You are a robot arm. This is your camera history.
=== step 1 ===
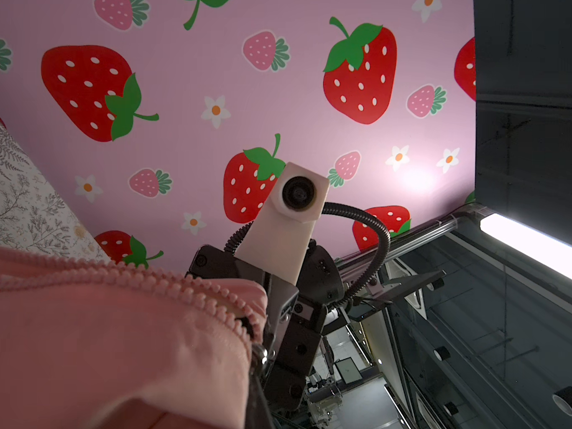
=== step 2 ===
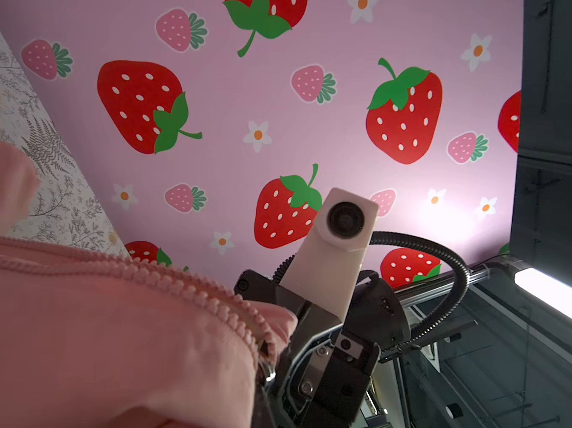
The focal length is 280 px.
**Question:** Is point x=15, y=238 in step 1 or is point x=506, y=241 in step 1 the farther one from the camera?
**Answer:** It's point x=506, y=241 in step 1.

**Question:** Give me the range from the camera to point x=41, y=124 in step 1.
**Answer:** I'd say 0.510m.

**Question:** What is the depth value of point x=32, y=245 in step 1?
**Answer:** Roughly 0.396m from the viewpoint.

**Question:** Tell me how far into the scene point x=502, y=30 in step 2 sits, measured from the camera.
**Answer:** I'd estimate 0.665m.

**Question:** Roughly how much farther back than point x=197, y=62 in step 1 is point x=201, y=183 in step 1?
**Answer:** By about 0.093m.

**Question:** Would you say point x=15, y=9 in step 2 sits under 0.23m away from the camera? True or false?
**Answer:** False

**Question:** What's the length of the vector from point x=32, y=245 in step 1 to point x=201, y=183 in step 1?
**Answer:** Approximately 0.349m.

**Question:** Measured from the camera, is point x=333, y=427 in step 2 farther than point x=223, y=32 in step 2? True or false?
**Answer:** False

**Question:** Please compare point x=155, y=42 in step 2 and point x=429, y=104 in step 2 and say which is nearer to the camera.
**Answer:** I'd say point x=155, y=42 in step 2.

